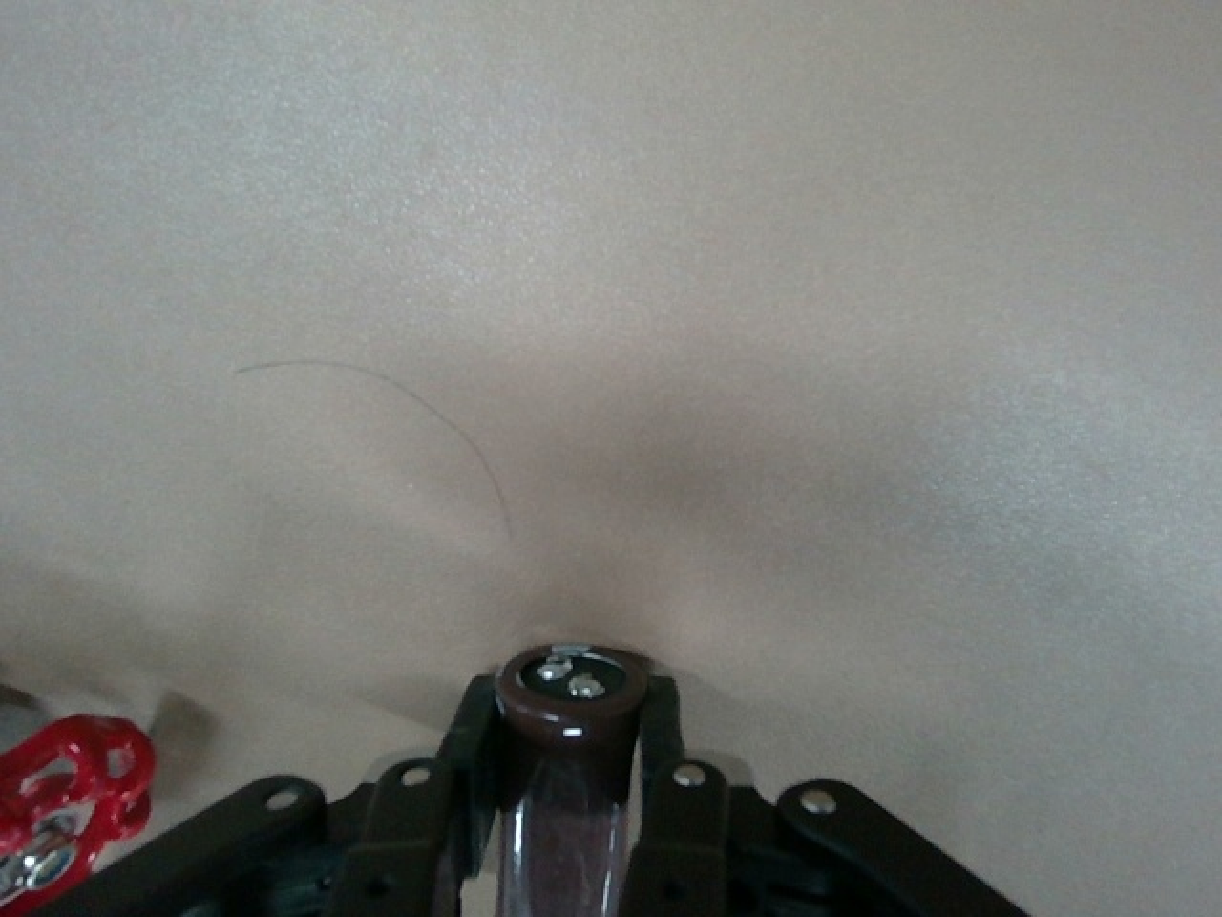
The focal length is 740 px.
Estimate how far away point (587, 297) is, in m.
0.147
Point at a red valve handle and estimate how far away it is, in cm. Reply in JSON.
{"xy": [67, 812], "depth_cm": 13.9}
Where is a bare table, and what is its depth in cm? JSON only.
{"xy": [764, 287], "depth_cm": 14.6}
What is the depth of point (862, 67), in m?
0.138
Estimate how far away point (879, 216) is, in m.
0.143
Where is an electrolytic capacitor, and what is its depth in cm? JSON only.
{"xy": [571, 765], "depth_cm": 13.6}
